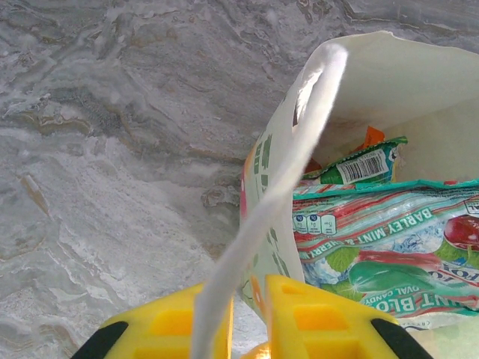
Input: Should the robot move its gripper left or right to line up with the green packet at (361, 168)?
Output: Right
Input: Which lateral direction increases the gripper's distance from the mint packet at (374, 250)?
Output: Left
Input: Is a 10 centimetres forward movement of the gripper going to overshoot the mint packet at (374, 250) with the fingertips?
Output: Yes
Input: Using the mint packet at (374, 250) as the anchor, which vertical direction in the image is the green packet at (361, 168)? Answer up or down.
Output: Up
